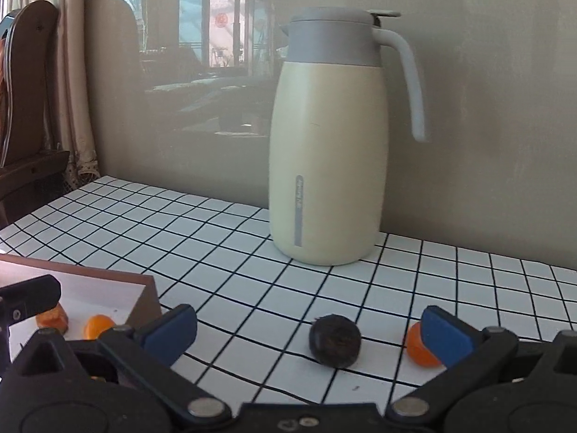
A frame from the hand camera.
Query: If the photo is revealed on screen with a downward wipe, which of the small dark fruit at (335,340) or the cream thermos jug shows up first?
Result: the cream thermos jug
Query: If a printer prints this photo starting from its top edge, which of the cream thermos jug or the small dark fruit at (335,340) gets printed first?
Result: the cream thermos jug
